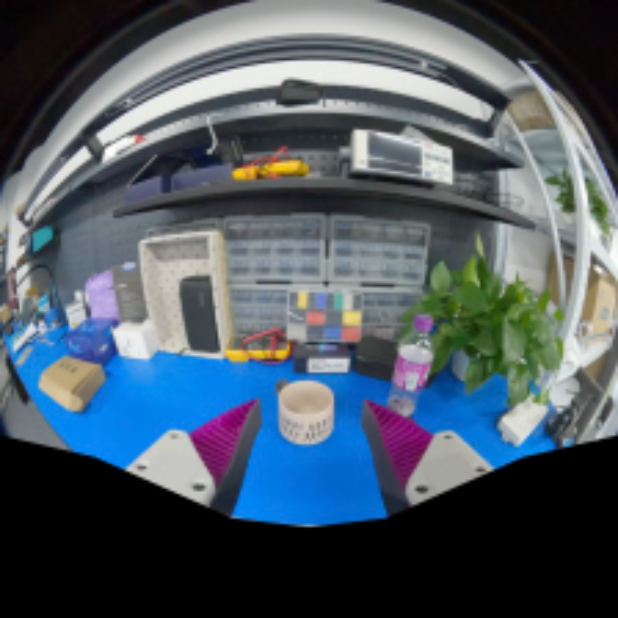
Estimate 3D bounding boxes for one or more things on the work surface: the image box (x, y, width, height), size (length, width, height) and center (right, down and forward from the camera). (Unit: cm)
1. beige mug: [276, 381, 58, 63], [9.7, 9.4, 9.1], [-0.7, 19.0, 40.1] cm

